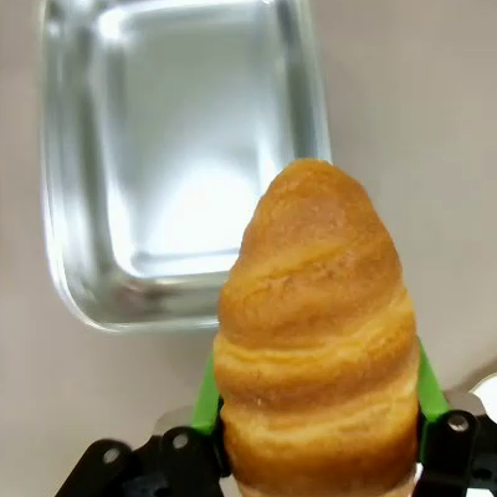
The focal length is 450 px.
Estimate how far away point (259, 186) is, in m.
0.240
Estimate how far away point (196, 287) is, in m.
0.235
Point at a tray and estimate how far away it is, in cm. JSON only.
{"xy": [182, 93], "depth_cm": 23.1}
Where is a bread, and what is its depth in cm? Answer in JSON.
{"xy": [317, 346], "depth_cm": 9.8}
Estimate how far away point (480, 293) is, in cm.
25.8
